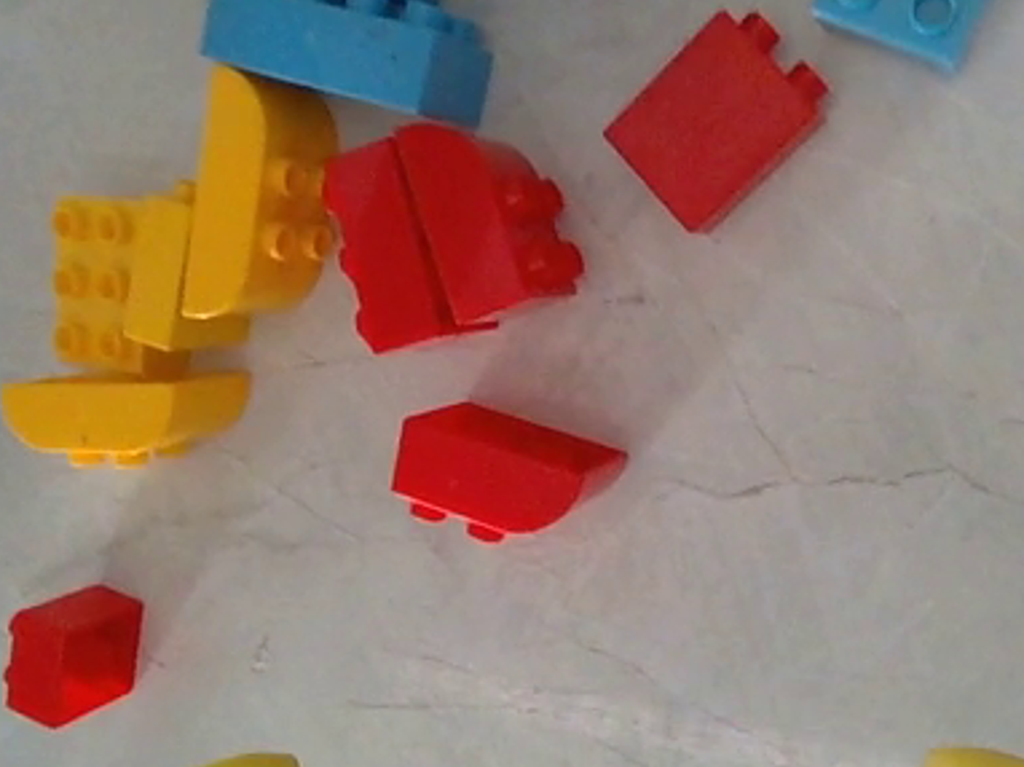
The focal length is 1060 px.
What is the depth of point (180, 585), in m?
0.322
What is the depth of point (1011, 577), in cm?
23.7
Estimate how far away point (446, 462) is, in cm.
24.8
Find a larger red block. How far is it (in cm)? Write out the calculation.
Location: (706, 130)
Edge pixels: (650, 183), (775, 62)
Span in the image = √((775 - 650)² + (183 - 62)²) = 174 px
Physical span ≈ 3.7 cm
Depth = focal length × physical span / span in the image = 1060 × 3.7 / 174 = 22.5 cm
